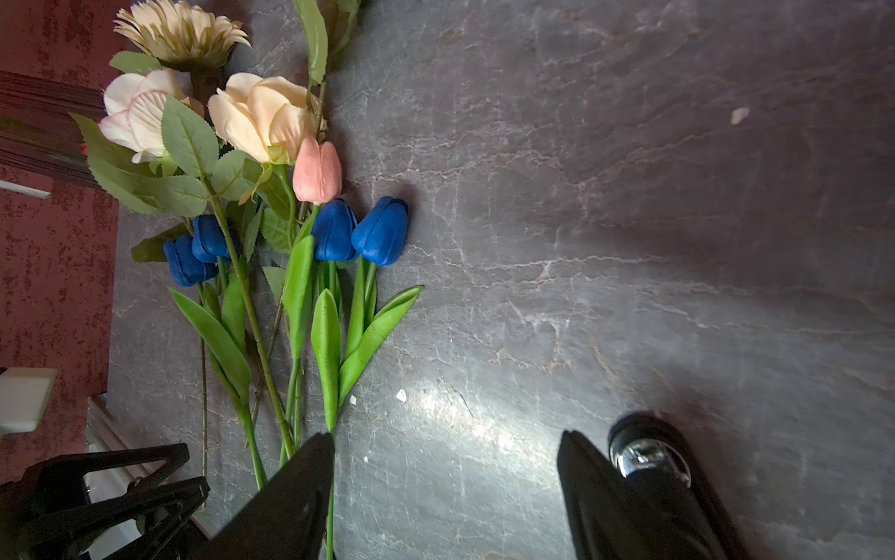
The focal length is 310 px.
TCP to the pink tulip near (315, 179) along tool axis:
17 cm
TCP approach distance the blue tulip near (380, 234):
13 cm
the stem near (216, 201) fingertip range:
29 cm
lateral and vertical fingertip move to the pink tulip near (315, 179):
9 cm left; 4 cm up
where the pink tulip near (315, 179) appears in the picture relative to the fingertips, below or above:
above
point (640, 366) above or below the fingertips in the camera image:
above
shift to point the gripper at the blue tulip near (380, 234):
4 cm left; 2 cm up
